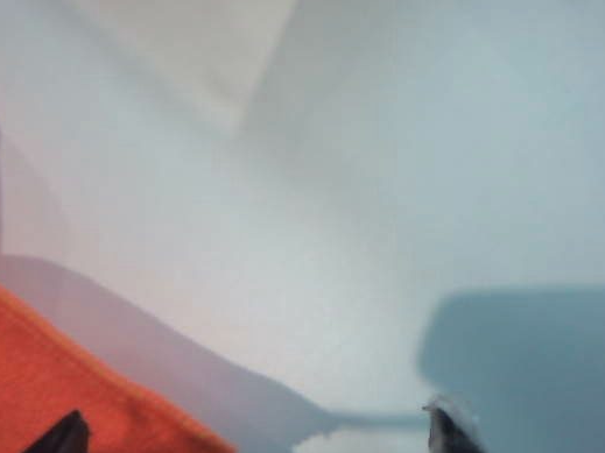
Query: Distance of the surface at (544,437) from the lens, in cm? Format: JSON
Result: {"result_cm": 13.2}
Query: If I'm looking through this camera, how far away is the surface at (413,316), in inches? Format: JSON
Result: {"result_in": 5.7}
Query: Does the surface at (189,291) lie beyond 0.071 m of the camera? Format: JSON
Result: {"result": true}
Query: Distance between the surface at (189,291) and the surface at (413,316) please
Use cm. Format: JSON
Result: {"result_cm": 6.7}
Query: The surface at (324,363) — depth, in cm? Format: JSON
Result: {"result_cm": 14.9}
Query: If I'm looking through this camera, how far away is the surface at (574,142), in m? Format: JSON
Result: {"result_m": 0.145}
